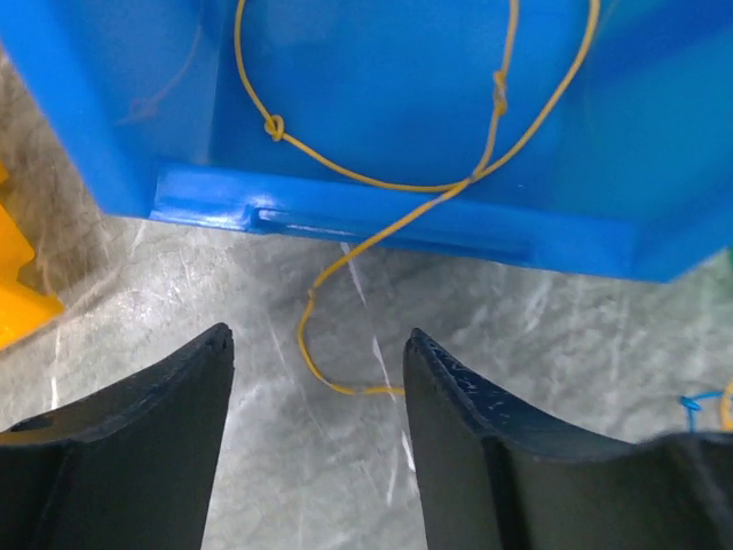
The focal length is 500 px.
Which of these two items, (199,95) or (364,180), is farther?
(364,180)

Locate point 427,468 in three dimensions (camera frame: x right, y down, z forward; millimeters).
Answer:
(13, 43, 109)

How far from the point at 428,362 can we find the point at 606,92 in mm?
119

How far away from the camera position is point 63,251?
0.572ft

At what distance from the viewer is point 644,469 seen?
0.039 m

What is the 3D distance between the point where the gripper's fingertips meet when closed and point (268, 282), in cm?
4.4

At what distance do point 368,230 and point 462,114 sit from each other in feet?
0.249

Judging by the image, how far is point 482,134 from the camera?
181 millimetres

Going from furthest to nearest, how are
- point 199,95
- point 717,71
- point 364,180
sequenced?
point 364,180 > point 199,95 > point 717,71

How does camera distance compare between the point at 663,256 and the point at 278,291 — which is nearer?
the point at 663,256

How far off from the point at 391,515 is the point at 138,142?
16.5 centimetres

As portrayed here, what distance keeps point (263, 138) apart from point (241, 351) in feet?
0.259

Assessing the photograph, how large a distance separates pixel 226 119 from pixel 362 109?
48mm

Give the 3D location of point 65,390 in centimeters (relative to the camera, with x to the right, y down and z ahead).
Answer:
(-11.4, 4.4, 18.0)

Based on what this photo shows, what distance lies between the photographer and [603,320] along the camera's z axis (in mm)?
196

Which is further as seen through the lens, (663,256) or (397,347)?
(397,347)

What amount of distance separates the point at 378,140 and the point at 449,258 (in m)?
0.051

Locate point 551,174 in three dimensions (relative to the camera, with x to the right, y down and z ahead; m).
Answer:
(0.068, -0.037, 0.186)

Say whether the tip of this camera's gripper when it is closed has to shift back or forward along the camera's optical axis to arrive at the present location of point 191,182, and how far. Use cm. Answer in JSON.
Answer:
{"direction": "back", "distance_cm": 2.6}

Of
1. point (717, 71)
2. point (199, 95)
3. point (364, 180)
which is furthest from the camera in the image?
point (364, 180)

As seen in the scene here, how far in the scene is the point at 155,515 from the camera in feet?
0.273

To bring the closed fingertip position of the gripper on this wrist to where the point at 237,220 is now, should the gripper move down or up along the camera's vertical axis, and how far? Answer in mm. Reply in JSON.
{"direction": "up", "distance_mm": 32}

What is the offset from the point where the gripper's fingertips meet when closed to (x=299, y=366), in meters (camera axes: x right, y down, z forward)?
(-0.011, 0.016, 0.038)

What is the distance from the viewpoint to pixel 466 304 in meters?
0.191

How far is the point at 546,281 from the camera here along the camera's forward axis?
0.632 ft

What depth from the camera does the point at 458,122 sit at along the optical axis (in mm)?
180

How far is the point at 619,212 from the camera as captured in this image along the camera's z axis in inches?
6.16
